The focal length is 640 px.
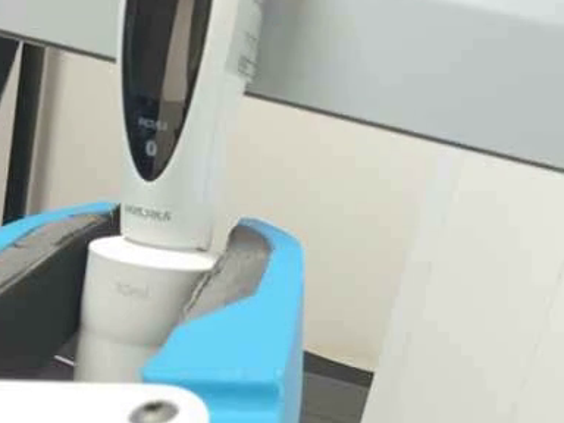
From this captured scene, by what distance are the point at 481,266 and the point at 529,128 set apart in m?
0.210

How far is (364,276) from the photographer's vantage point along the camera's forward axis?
86.9cm

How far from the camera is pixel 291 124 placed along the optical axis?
0.857m

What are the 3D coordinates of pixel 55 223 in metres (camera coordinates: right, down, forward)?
(-0.043, 0.002, 0.130)

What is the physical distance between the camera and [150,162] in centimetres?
12.4

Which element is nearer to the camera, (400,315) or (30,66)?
(400,315)

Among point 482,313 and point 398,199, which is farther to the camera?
point 398,199

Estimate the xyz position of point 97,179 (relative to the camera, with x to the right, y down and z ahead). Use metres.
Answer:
(-0.241, -0.043, 0.887)

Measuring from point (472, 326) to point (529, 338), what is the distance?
52 millimetres

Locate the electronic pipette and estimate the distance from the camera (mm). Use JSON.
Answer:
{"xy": [165, 47], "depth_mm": 120}

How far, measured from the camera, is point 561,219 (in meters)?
0.302

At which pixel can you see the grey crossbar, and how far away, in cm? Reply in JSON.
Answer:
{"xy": [517, 77], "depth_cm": 16.7}

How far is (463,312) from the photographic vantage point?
1.230 feet

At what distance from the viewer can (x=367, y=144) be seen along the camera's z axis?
828 millimetres

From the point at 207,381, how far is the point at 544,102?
5.02 inches

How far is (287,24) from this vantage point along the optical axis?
0.183m

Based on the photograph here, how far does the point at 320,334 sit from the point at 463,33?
30.54 inches

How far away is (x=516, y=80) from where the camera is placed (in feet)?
0.548

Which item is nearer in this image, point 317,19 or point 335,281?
point 317,19
